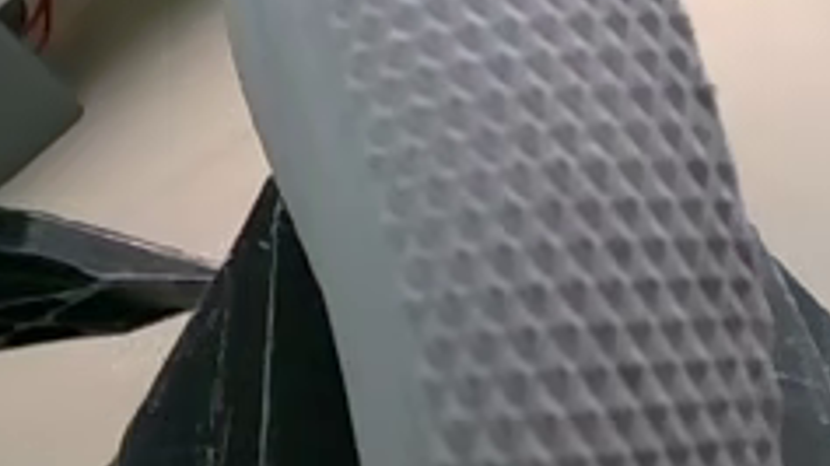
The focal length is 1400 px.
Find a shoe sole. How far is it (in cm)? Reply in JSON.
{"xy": [534, 211], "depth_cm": 6.4}
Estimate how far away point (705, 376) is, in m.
0.066
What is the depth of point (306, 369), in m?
0.073
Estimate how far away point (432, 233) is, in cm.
6.3
